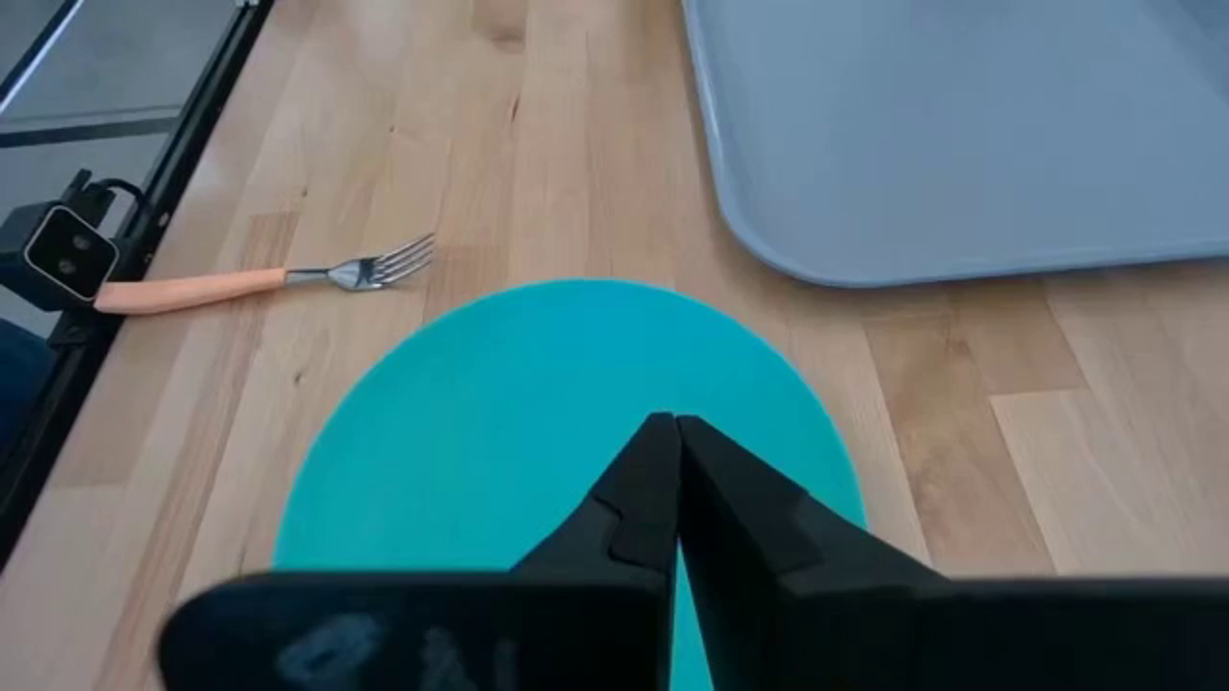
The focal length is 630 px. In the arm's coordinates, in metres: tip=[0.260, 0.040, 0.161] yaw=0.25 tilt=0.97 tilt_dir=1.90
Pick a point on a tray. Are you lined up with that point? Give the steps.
Tray: pixel (957, 137)
Where the gripper would land if lowered straight down: (687, 635)
Offset right in the image: about 0.184 m
Offset up in the image: about 0.280 m
Image right, in the arm's axes = (cos(yaw), sin(yaw)) = (cos(0.25), sin(0.25)) = (0.969, 0.247)
Image up, in the arm's axes = (-sin(yaw), cos(yaw)) = (-0.247, 0.969)
Move = offset right * image right + offset up * image up = 0.184 * (0.969, 0.247) + 0.280 * (-0.247, 0.969) = (0.109, 0.317) m
New position = tip + move = (0.260, 0.040) + (0.109, 0.317) = (0.369, 0.357) m
Distance to move = sqrt(0.109^2 + 0.317^2) = 0.335 m
Lined up (within 0.02 m)? 0.335 >= 0.02, so no
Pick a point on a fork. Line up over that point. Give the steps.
Fork: pixel (365, 275)
Where the gripper would land if lowered straight down: (687, 635)
Offset right in the image: about -0.176 m
Offset up in the image: about 0.193 m
Image right, in the arm's axes = (cos(yaw), sin(yaw)) = (cos(0.25), sin(0.25)) = (0.969, 0.247)
Image up, in the arm's axes = (-sin(yaw), cos(yaw)) = (-0.247, 0.969)
Move = offset right * image right + offset up * image up = -0.176 * (0.969, 0.247) + 0.193 * (-0.247, 0.969) = (-0.218, 0.144) m
New position = tip + move = (0.260, 0.040) + (-0.218, 0.144) = (0.042, 0.184) m
Distance to move = sqrt((-0.218)^2 + 0.144^2) = 0.261 m
Already lined up (within 0.02 m)? 0.261 >= 0.02, so no
